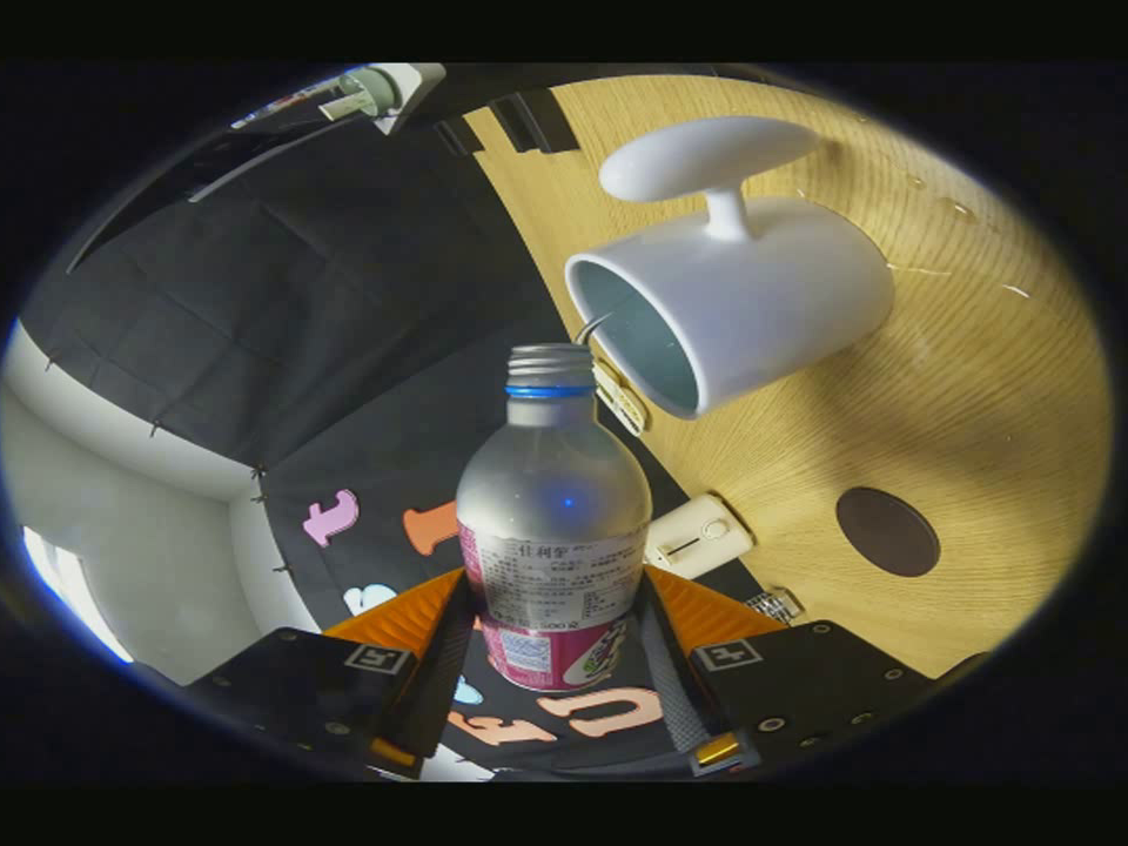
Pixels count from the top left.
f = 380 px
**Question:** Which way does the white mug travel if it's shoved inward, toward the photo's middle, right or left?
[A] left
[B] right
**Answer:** [A] left

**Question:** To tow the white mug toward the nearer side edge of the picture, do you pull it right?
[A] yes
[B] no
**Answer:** [A] yes

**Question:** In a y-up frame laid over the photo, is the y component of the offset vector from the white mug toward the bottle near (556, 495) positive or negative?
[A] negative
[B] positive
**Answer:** [A] negative

